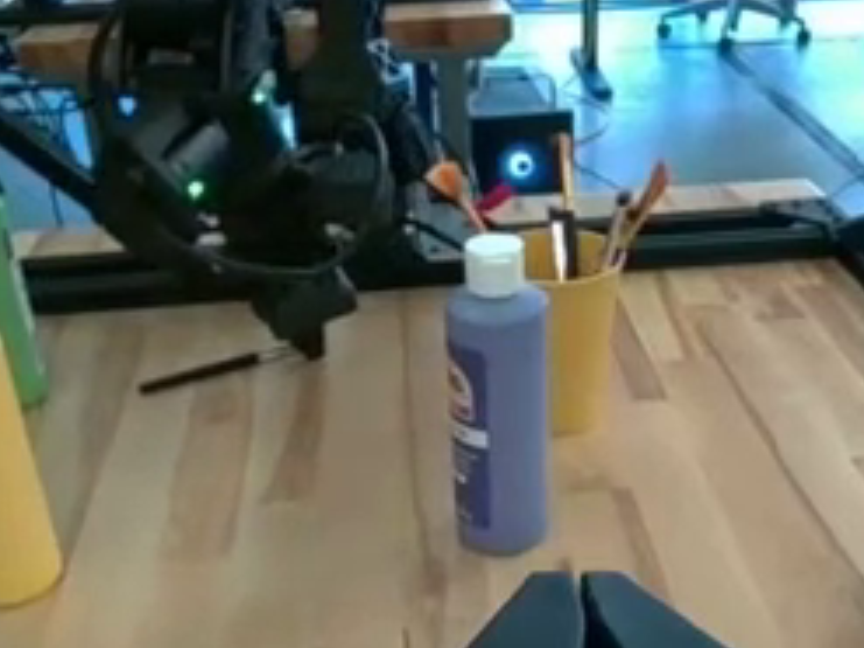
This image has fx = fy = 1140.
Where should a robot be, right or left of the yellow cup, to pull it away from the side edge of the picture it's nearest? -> Left
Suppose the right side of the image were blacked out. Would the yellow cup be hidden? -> Yes
